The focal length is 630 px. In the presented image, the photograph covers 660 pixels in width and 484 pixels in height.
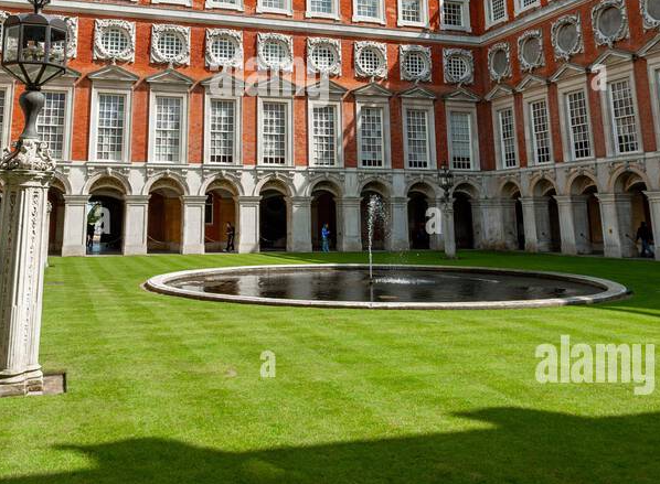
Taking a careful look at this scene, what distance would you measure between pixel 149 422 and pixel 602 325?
8567 mm

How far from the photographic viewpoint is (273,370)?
8.16 metres

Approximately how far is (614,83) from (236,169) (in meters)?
18.6

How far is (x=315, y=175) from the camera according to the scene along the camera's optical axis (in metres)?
34.1

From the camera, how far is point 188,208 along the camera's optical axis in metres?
31.7

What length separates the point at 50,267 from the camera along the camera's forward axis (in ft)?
75.6

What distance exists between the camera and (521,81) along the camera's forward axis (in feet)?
113

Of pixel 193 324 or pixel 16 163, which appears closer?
pixel 16 163

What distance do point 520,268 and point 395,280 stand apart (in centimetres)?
589

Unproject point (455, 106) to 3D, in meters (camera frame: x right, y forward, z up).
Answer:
(7.28, 37.04, 8.17)

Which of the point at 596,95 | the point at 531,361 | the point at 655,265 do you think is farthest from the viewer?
the point at 596,95

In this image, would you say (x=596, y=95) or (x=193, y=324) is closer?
(x=193, y=324)

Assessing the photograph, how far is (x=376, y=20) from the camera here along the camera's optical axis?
35334 millimetres

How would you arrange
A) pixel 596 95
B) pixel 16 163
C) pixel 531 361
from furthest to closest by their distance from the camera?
pixel 596 95, pixel 531 361, pixel 16 163

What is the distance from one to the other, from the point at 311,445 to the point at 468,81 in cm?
3479

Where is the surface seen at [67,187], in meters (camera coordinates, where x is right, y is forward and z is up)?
(-12.78, 29.30, 2.65)

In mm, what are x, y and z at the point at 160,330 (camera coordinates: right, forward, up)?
(-2885, 10698, -1420)

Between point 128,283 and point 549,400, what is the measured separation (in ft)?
44.0

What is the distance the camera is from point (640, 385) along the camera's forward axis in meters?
7.97

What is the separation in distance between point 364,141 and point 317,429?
30.1 metres

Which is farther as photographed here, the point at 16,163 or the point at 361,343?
the point at 361,343

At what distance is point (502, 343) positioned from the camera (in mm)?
10188

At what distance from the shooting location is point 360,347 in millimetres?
9673
